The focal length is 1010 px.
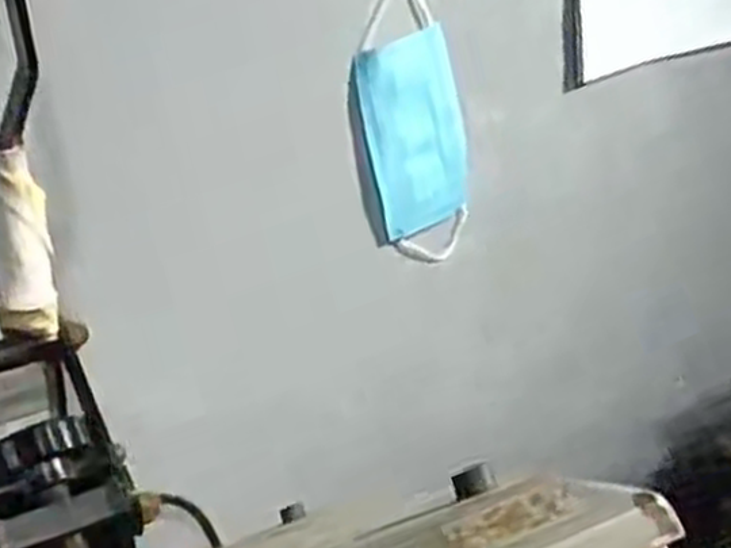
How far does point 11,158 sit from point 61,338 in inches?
4.23

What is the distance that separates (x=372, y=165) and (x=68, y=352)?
1.304 feet

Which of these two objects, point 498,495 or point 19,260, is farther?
point 19,260

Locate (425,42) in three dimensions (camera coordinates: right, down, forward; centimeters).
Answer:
(5.0, -19.6, 87.2)

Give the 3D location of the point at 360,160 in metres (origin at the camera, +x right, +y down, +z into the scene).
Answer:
(-0.005, -0.100, 0.898)

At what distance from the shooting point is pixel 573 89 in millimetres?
988

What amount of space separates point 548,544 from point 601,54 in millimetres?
716

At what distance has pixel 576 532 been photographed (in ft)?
1.119

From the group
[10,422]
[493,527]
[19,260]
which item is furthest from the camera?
[10,422]

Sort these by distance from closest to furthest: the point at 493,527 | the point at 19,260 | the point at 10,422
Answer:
the point at 493,527
the point at 19,260
the point at 10,422

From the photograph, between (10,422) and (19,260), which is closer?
(19,260)

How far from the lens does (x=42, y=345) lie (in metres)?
0.555

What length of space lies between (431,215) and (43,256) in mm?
450

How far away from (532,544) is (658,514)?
47 millimetres

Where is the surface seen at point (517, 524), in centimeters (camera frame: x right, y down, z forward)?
(5.2, 8.6, 34.7)

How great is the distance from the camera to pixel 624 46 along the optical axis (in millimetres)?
982

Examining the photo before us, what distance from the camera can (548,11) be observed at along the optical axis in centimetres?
95.6

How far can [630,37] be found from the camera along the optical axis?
986 mm

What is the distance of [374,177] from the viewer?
90.1cm

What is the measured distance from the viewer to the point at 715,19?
1048 mm

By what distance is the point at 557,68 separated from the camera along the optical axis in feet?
3.192

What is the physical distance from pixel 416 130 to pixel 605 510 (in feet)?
1.896

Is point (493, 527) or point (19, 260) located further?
point (19, 260)
